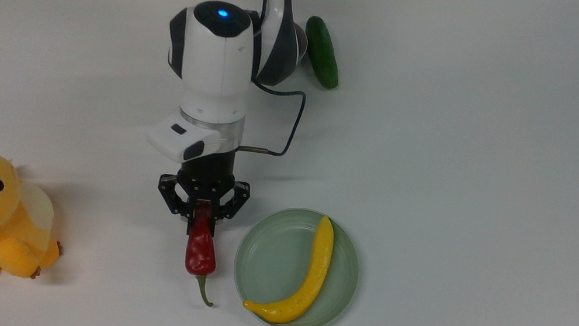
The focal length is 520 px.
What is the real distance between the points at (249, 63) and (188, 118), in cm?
11.0
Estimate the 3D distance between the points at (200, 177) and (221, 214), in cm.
10.0
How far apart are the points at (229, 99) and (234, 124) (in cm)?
3.9
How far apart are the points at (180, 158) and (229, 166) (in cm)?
9.8
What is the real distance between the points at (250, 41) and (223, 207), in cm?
28.4
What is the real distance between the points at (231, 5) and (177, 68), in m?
0.11
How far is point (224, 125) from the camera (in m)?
0.68
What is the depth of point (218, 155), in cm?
71.5
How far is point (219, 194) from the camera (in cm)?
77.9
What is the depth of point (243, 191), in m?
0.78
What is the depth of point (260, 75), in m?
0.75
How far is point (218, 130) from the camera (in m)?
0.68
